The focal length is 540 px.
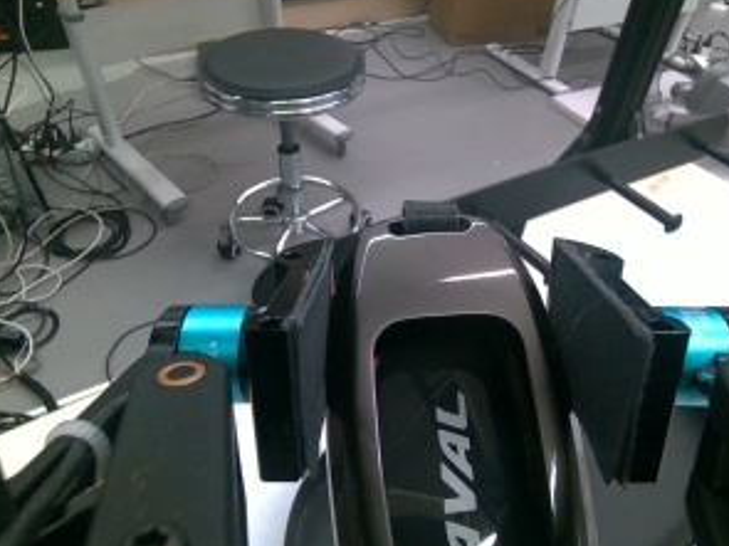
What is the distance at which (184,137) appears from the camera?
5.863ft

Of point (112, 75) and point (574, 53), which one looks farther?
point (574, 53)

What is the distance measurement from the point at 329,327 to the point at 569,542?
0.053 metres

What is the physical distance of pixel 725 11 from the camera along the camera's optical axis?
113.59 inches

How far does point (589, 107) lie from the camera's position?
1.962m

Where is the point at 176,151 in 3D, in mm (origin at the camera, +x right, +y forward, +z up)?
(-590, 1731, 382)

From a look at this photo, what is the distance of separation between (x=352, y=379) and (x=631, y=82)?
4.290 feet

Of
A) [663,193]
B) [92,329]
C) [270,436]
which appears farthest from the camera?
[92,329]

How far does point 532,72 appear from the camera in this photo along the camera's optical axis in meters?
2.157

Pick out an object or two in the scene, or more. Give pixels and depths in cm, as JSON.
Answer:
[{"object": "glossy dark case", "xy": [453, 391], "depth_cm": 9.3}]

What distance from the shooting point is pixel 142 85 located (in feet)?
6.656

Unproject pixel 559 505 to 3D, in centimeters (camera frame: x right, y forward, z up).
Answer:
(3.1, 8.2, -3.7)

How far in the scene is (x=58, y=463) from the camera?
66 mm

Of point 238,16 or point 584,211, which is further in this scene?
point 238,16

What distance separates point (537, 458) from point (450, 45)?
2545 millimetres

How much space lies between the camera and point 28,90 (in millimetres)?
1914

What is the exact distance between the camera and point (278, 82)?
95.2cm

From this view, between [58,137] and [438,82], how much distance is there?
1334 mm
